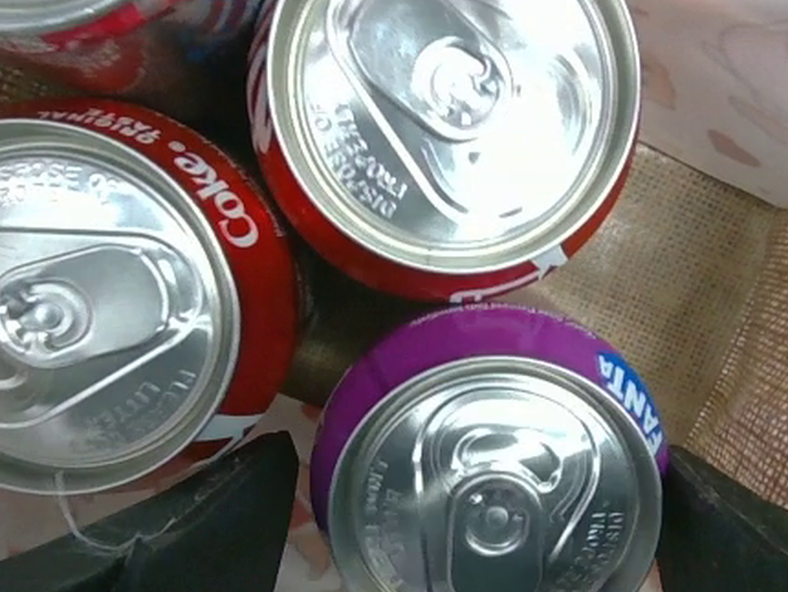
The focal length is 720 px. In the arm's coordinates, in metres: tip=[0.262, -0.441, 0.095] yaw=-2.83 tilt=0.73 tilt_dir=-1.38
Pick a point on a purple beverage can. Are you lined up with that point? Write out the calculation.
Purple beverage can: at (492, 455)
Spot straight below the gripper: (467, 453)
Gap right in the image ≈ 0.002 m
Gap up in the image ≈ 0.008 m
Image right, in the arm's axes = (cos(yaw), sin(yaw)) = (cos(-2.83), sin(-2.83)) = (-0.952, -0.307)
Image up, in the arm's axes = (-sin(yaw), cos(yaw)) = (0.307, -0.952)
Move = gap right × image right + gap up × image up = 0.002 × (-0.952, -0.307) + 0.008 × (0.307, -0.952) = (0.001, -0.008) m
Goal = tip + move = (0.262, -0.441) + (0.001, -0.008) = (0.263, -0.449) m
Length of the move = √(0.001² + (-0.008)²) = 0.008 m
Lined up (within 0.02 m)? 0.008 < 0.02, so yes
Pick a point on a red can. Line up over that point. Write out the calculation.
Red can: at (444, 92)
Spot straight below the gripper: (467, 453)
Gap right in the image ≈ -0.007 m
Gap up in the image ≈ 0.063 m
Image right, in the arm's axes = (cos(yaw), sin(yaw)) = (cos(-2.83), sin(-2.83)) = (-0.952, -0.307)
Image up, in the arm's axes = (-sin(yaw), cos(yaw)) = (0.307, -0.952)
Move = gap right × image right + gap up × image up = -0.007 × (-0.952, -0.307) + 0.063 × (0.307, -0.952) = (0.026, -0.058) m
Goal = tip + move = (0.262, -0.441) + (0.026, -0.058) = (0.288, -0.499) m
Length of the move = √(0.026² + (-0.058)²) = 0.064 m
Already lined up (within 0.02 m)? 0.064 ≥ 0.02, so no
